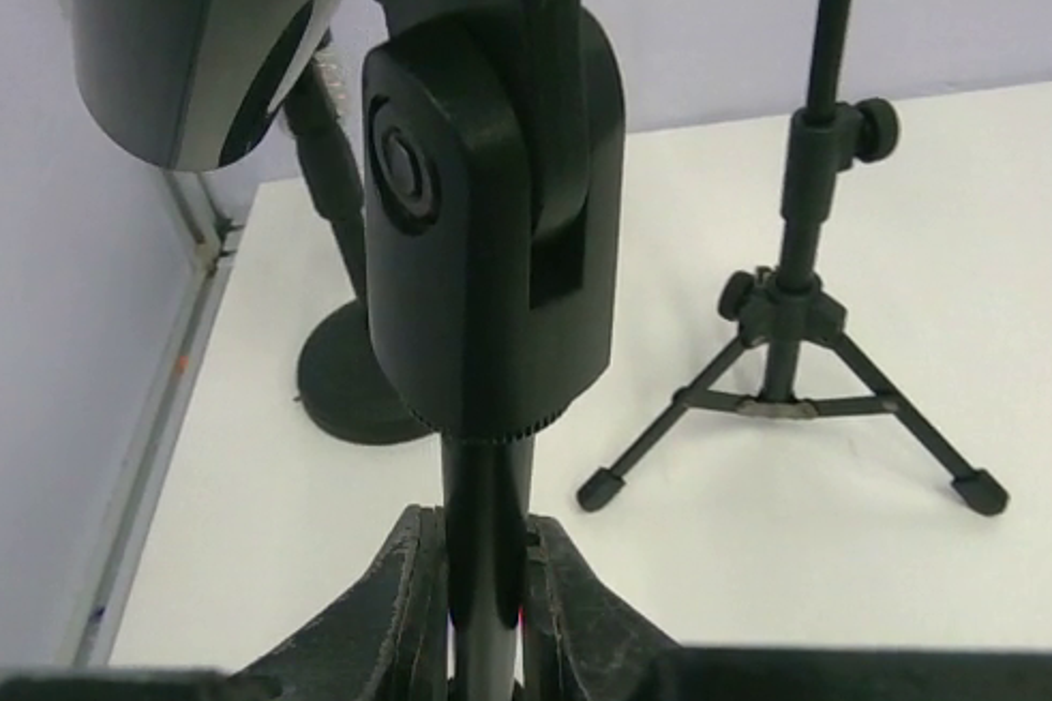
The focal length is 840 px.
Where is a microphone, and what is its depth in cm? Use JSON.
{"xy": [204, 7], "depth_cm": 10.8}
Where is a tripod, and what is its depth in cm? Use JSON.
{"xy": [780, 305], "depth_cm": 33.9}
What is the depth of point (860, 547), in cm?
35.6
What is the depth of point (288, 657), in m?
0.084
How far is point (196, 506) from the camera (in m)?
0.424
